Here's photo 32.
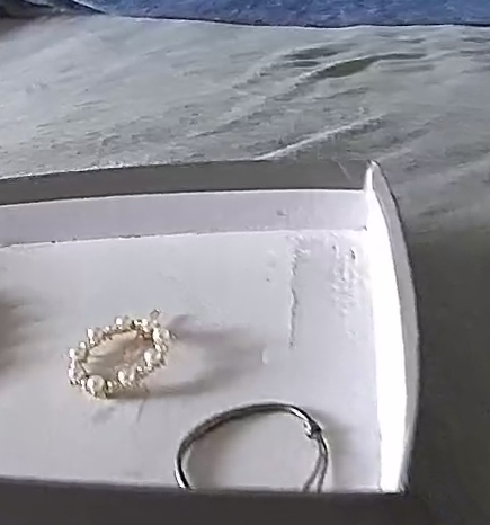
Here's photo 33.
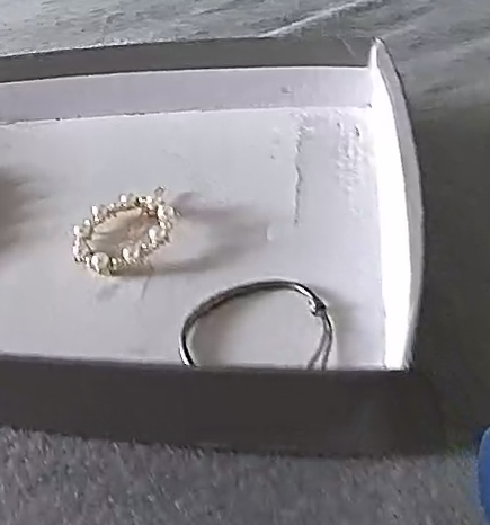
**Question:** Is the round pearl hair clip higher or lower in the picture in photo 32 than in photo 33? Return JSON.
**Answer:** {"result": "lower"}

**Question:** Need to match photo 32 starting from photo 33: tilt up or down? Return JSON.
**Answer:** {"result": "up"}

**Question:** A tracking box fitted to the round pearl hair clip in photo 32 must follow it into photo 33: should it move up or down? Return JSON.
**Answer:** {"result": "up"}

